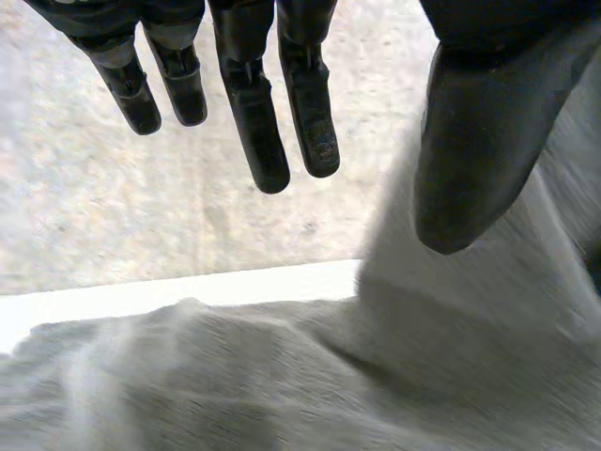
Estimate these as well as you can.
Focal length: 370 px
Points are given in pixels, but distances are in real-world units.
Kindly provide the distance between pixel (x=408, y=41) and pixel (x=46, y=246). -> Close to 784 millimetres.
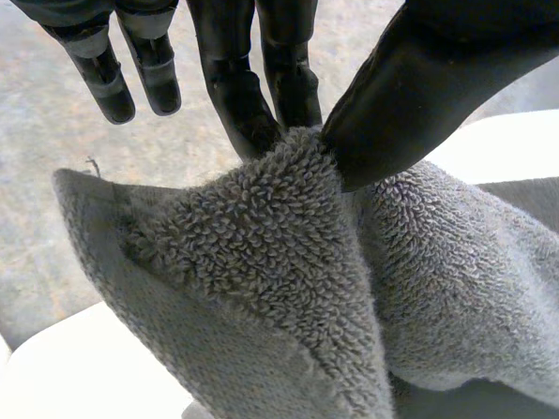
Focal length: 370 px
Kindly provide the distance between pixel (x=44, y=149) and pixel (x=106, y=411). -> Close to 430 millimetres.
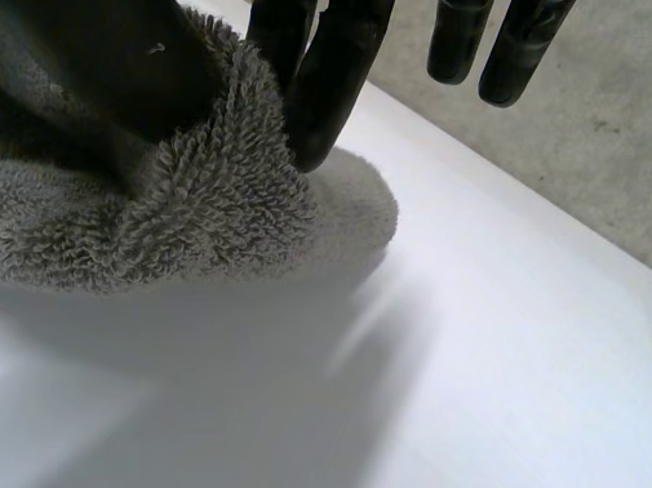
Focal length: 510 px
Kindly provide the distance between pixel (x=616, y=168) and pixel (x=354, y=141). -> Close to 345 millimetres.
